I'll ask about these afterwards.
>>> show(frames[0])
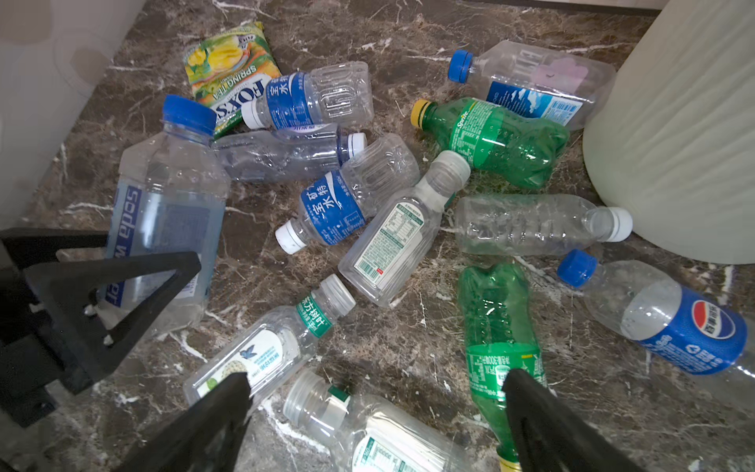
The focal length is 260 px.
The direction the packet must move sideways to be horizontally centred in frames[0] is right.
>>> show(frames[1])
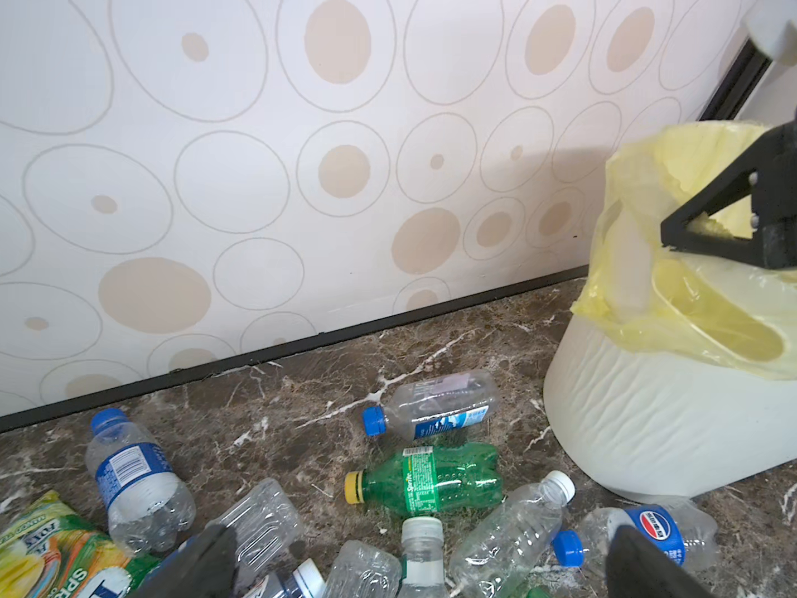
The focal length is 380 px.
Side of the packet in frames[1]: left.
